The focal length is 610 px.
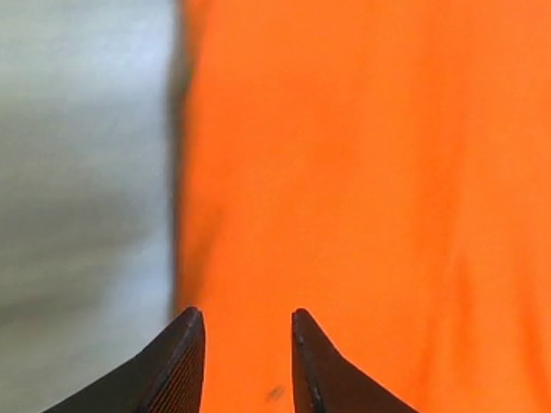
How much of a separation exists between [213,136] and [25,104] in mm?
57

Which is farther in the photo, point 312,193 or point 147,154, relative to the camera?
point 312,193

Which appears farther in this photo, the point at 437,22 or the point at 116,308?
the point at 437,22

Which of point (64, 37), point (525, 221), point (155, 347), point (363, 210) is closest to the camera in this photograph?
point (155, 347)

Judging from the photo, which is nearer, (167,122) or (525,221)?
(167,122)

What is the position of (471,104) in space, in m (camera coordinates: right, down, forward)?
(0.079, -0.041, 0.248)

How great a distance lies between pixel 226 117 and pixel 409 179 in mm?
80

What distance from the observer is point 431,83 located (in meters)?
0.237

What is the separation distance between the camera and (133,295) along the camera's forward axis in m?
0.193

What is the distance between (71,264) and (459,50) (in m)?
0.166

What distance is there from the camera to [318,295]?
22.2cm

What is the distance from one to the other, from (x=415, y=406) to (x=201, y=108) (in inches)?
6.01

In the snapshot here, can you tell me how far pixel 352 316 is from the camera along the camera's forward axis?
230 mm

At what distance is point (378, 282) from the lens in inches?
9.24

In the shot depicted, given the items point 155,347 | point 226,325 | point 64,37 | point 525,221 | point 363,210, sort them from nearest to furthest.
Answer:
1. point 155,347
2. point 64,37
3. point 226,325
4. point 363,210
5. point 525,221

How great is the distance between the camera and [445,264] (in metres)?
0.250

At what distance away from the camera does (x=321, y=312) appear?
0.223m

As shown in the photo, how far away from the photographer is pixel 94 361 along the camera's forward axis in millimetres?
189

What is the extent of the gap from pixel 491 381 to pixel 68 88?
0.712 feet

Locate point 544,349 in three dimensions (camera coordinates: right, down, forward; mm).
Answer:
(129, 69, 286)

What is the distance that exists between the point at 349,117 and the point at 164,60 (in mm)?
70

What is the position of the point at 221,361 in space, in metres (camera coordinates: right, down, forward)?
(-0.019, 0.053, 0.204)

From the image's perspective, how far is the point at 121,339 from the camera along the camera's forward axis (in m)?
0.193
